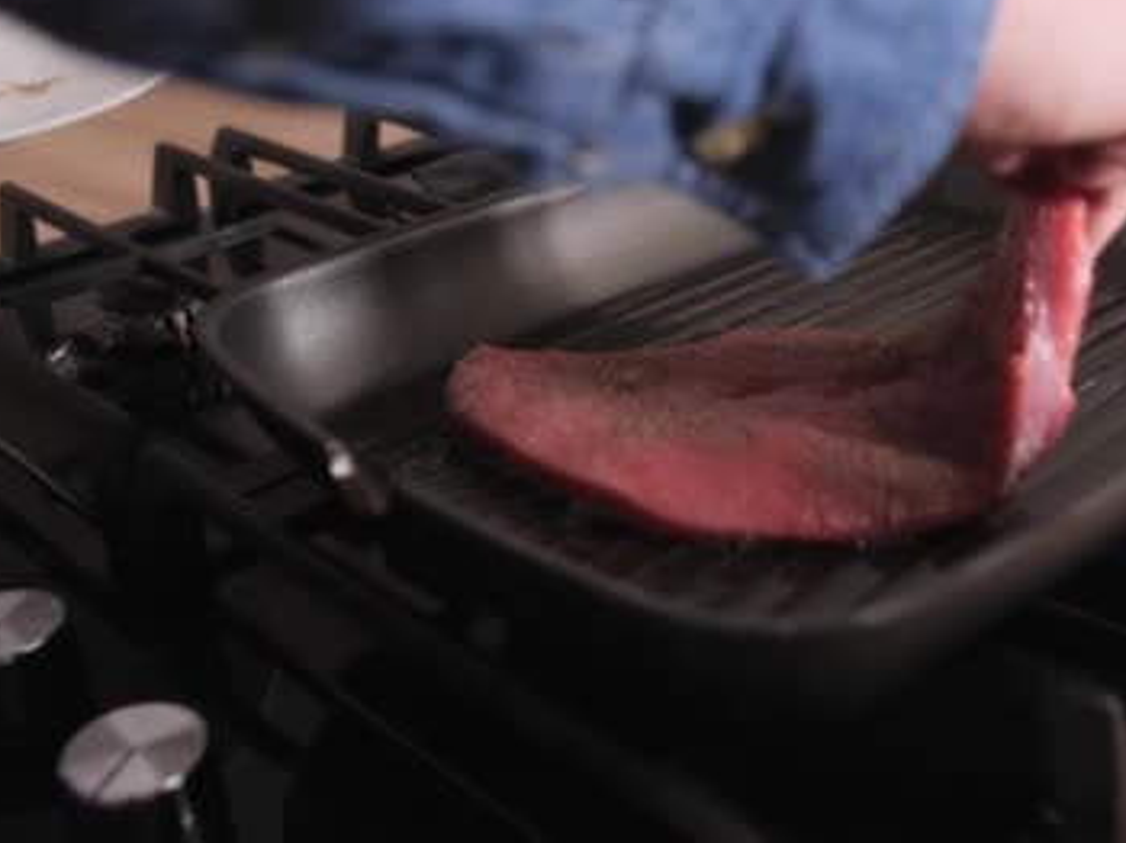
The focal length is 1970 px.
1. Give me the range from the camera to the stove control knob seen at (11,674). Roughly is fine. Use a full sentence.
Seen from the camera, the stove control knob seen at (11,674) lies at a depth of 17 in.
2. Tell me if the red meat seen at (809,410) is beyond 12 in from the camera. Answer yes or no.
Yes
3. how far away is the stove burner seen at (136,349) from the stove control knob seen at (11,674)
Roughly is fine. Use a full sentence.
The distance of the stove control knob seen at (11,674) from the stove burner seen at (136,349) is about 6 in.
4. What is the depth value of the point at (181,635)? Roughly is fine. Use a full sentence.
In camera coordinates, the point at (181,635) has a depth of 19 in.
5. Let me know the depth of the stove burner seen at (136,349). Roughly is fine. Use a full sentence.
The stove burner seen at (136,349) appears at a camera distance of 22 in.
6. what is distance of the point at (831,674) to the camera
Roughly is fine. Use a full sentence.
The distance from the camera to the point at (831,674) is 15 in.
7. Is the point at (886,152) farther from the camera than the point at (349,313), or is it the other way around? Use a full sentence.
Comparing how far the point at (886,152) and the point at (349,313) are from the camera, the farther is the point at (349,313).
